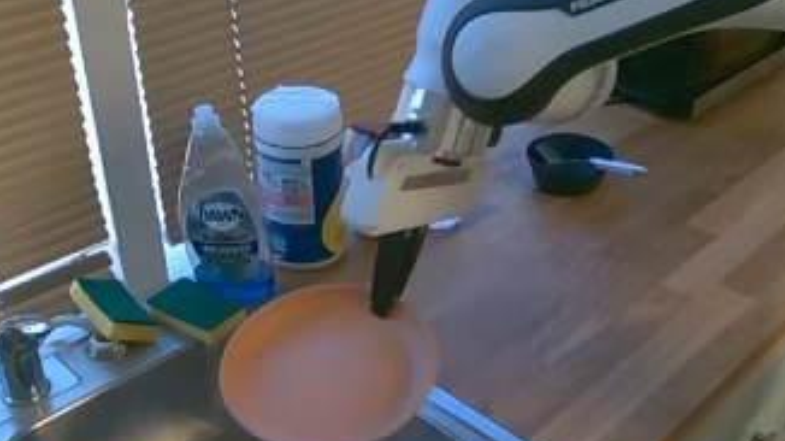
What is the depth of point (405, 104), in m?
0.857
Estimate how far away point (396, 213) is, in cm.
84.3
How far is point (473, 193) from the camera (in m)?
0.967
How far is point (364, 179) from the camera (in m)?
0.818
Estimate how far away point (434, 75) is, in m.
0.839
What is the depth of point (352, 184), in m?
0.824
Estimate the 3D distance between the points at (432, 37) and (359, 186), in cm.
14.4
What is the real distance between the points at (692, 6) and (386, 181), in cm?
28.1
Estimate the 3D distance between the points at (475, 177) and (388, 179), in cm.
17.1
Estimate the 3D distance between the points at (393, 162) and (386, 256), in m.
0.129
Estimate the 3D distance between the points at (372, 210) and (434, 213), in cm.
11.1
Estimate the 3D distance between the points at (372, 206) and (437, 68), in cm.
13.4
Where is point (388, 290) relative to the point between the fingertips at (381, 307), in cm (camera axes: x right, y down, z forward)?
0.7, -1.8, -1.9
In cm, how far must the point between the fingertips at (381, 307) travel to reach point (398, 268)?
5.1
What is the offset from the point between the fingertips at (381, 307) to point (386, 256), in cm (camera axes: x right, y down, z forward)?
0.4, -5.0, -2.8
